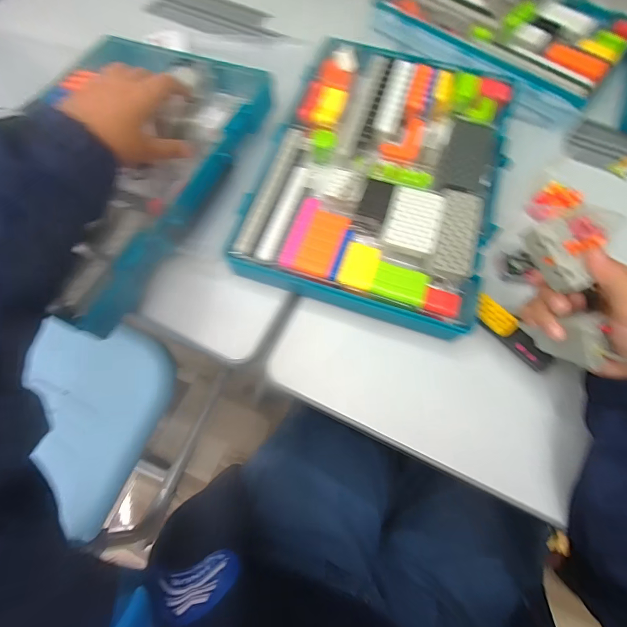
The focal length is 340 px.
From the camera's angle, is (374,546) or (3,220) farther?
(374,546)

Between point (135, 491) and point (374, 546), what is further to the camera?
point (135, 491)

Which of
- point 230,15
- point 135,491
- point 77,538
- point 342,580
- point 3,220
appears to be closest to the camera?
point 3,220

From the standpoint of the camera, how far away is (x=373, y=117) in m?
0.41

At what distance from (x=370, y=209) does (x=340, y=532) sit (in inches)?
15.10

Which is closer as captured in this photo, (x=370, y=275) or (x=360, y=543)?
(x=370, y=275)

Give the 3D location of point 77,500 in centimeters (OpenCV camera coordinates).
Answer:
(-35.9, 28.5, 50.7)

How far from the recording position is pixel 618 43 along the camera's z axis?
0.49 meters

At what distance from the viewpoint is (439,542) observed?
0.42 m

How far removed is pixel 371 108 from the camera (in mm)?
411

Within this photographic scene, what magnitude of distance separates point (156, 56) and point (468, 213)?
1.404 ft

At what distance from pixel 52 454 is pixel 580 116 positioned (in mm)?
912

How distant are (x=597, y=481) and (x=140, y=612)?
34.6cm

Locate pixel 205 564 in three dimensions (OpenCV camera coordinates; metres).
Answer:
(-0.082, 0.190, 0.253)

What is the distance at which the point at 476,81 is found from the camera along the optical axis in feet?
1.41

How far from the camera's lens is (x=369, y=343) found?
0.35 metres

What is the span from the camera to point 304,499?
407 millimetres

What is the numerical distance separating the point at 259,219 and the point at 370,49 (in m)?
0.30

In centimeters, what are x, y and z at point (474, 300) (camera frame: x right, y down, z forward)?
(15.9, -1.3, 33.4)

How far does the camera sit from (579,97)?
0.45 meters

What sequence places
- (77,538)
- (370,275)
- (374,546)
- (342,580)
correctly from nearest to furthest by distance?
(370,275) < (342,580) < (374,546) < (77,538)

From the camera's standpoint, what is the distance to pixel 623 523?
0.862ft

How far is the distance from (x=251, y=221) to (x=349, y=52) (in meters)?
0.29
